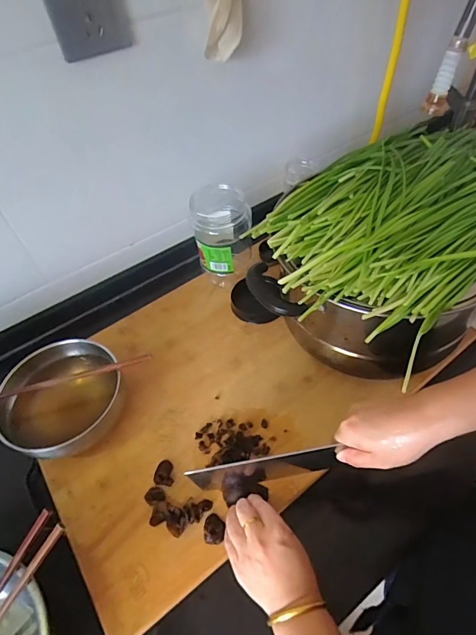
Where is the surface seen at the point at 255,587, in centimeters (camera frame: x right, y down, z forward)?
(1.7, 25.8, 36.7)

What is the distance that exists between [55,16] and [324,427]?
1.915 ft

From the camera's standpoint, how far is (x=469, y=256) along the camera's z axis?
0.390m

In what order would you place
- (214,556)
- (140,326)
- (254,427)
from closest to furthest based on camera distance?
(214,556)
(254,427)
(140,326)

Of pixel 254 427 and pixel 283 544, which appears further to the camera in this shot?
pixel 254 427

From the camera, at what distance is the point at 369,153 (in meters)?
0.509

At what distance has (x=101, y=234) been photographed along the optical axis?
66.0 centimetres

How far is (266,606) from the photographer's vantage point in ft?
1.195

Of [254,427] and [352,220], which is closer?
[352,220]

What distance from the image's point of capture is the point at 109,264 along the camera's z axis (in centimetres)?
68.2

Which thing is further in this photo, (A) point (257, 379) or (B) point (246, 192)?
(B) point (246, 192)

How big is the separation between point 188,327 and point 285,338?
0.521 ft

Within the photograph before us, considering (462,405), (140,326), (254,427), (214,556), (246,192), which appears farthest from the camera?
(246,192)

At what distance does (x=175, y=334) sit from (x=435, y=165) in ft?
1.423

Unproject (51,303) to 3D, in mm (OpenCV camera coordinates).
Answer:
(-311, -24, 656)

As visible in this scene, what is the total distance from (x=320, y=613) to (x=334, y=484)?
22.1 cm

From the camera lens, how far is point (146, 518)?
0.446 metres

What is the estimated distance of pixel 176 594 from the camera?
405 mm

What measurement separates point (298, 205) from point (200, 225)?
166 millimetres

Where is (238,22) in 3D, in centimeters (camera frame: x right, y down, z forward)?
(0.1, -37.2, 48.7)

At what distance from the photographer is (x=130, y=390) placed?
0.551 meters

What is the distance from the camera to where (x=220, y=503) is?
17.73 inches
